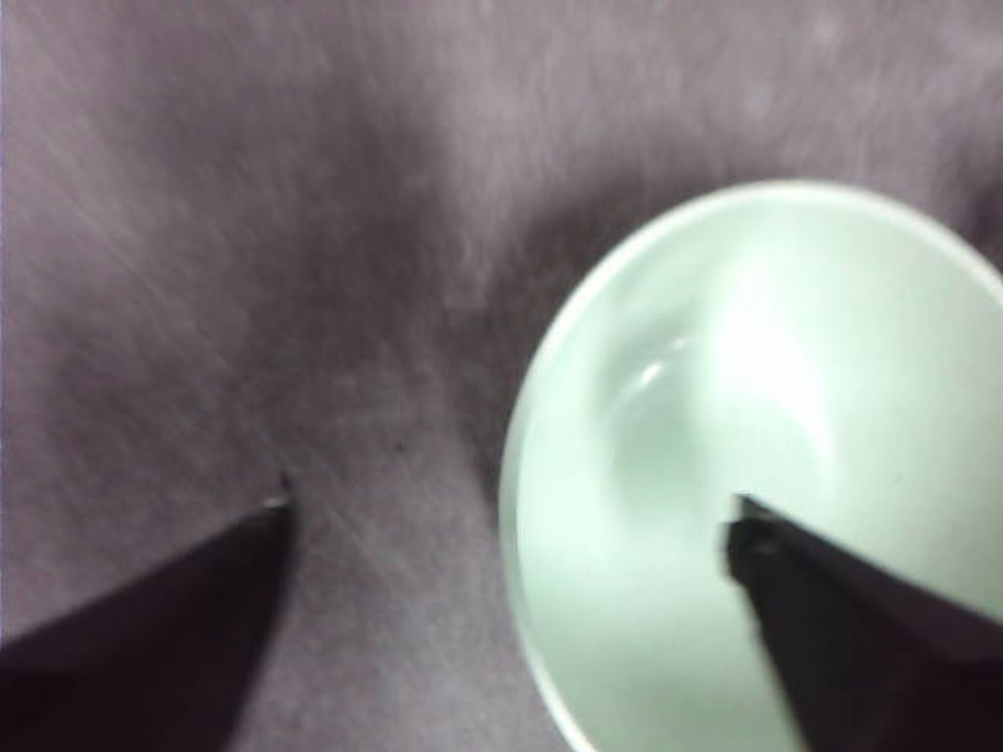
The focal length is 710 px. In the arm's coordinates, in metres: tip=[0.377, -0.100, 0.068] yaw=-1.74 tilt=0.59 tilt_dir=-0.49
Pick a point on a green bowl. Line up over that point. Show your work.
Green bowl: pixel (789, 343)
Going straight down, the gripper lands at: (508, 520)
Offset right in the image ≈ 0.088 m
Offset up in the image ≈ 0.048 m
Image right, in the arm's axes = (cos(yaw), sin(yaw)) = (cos(-1.74), sin(-1.74)) = (-0.168, -0.986)
Image up, in the arm's axes = (-sin(yaw), cos(yaw)) = (0.986, -0.168)
Move = offset right · image right + offset up · image up = 0.088 · (-0.168, -0.986) + 0.048 · (0.986, -0.168) = (0.033, -0.095) m
New position = tip + move = (0.377, -0.100) + (0.033, -0.095) = (0.410, -0.195) m
Distance to move = √(0.033² + (-0.095)²) = 0.101 m
Lined up to begin with (within 0.02 m)? 0.101 ≥ 0.02, so no
